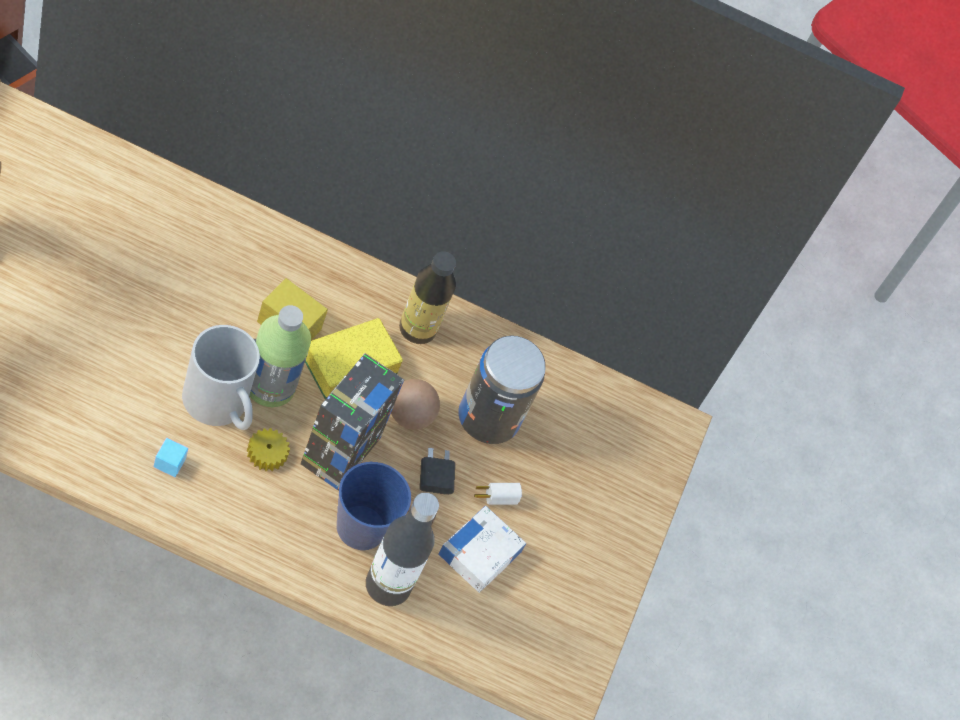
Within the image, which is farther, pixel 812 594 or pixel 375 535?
pixel 812 594

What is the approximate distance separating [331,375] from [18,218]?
0.473m

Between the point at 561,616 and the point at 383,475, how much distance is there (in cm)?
29.4

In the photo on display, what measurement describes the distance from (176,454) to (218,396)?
90mm

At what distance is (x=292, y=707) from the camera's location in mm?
3573

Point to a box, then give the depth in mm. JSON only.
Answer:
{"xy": [482, 549], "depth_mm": 2776}

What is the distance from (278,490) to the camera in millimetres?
2785

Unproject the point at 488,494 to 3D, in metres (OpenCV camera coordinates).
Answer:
(0.011, 0.175, 2.838)

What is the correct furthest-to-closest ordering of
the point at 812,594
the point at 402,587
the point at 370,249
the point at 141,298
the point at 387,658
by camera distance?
1. the point at 812,594
2. the point at 387,658
3. the point at 370,249
4. the point at 141,298
5. the point at 402,587

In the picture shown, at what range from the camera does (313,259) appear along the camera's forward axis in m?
2.973

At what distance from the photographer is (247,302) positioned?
9.561 feet

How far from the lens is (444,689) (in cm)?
365.1

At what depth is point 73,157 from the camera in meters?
2.966

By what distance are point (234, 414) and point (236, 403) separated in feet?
0.071

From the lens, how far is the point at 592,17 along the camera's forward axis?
275.9cm

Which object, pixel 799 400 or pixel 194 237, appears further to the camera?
pixel 799 400

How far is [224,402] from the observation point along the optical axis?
108.58 inches

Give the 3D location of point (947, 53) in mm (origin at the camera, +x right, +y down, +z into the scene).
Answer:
(862, -565, 4013)

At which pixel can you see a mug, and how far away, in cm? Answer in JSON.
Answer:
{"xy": [221, 377], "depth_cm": 284.3}
